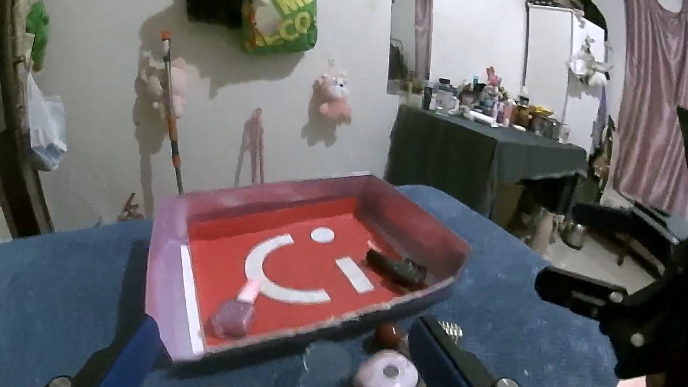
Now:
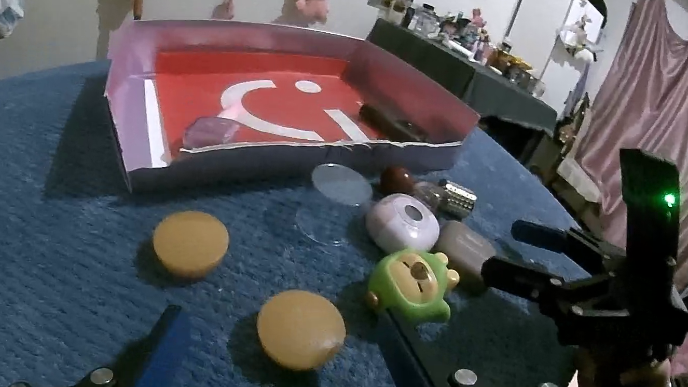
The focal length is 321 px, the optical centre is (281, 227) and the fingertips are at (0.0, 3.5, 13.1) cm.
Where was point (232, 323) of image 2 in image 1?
out of view
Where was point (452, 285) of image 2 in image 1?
out of view
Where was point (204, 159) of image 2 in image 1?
[226, 351]
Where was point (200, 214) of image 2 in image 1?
out of view
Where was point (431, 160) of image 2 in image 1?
[426, 302]
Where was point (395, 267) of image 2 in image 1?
out of view
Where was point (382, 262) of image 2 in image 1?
out of view
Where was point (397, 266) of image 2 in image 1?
out of view
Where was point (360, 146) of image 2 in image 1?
[348, 321]
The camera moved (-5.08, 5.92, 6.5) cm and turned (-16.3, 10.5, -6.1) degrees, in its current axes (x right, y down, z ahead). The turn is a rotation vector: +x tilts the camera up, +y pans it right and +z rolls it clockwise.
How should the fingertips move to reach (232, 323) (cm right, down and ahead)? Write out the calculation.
Same point in image 1: out of view, so can't triangulate
Estimated depth: about 14.2 cm
Right of the camera: about -2.3 cm
Down from the camera: about 4.4 cm
From the fingertips = (right, down, depth) - fingertips = (-2.3, 4.4, 14.2) - (0.0, 3.5, 13.1) = (-2.3, 0.9, 1.1) cm
Would closing now pinch that exact spot? maybe
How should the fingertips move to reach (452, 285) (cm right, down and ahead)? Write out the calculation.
Same point in image 1: out of view, so can't triangulate
Estimated depth: about 15.0 cm
Right of the camera: about 9.0 cm
Down from the camera: about 3.1 cm
From the fingertips = (right, down, depth) - fingertips = (9.0, 3.1, 15.0) - (0.0, 3.5, 13.1) = (9.0, -0.4, 1.9) cm
Would closing now pinch that exact spot? no
